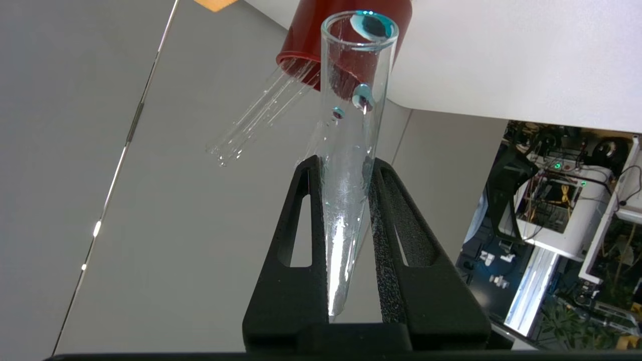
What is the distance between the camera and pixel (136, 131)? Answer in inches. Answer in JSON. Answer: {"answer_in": 13.9}
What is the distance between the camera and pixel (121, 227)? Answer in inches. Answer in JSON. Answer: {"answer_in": 14.5}
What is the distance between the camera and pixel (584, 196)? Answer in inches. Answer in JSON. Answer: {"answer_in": 89.0}
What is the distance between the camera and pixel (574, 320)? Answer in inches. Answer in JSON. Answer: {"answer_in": 103.3}
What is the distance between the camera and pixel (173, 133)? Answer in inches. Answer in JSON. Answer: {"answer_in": 14.8}
